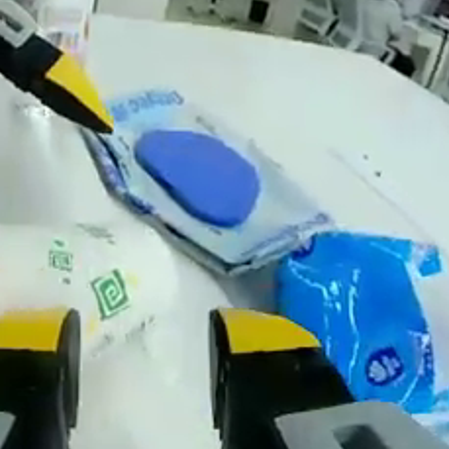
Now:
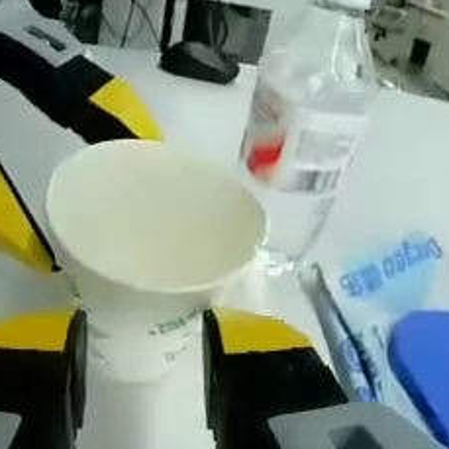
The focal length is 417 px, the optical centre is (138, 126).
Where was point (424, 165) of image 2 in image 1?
[201, 67]
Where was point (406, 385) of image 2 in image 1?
[152, 172]
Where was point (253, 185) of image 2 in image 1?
hidden
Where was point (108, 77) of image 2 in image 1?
moved
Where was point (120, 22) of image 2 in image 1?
out of view
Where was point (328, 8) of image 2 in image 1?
out of view
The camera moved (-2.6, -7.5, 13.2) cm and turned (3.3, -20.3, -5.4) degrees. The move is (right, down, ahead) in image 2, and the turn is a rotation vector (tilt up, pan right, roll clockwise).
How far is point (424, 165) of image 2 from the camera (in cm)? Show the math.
In image 1: (201, 67)
Lens distortion: too large to triangulate
Depth ~ 37.6 cm
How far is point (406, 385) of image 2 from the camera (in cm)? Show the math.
In image 1: (152, 172)
Lens distortion: too large to triangulate
Depth ~ 14.8 cm
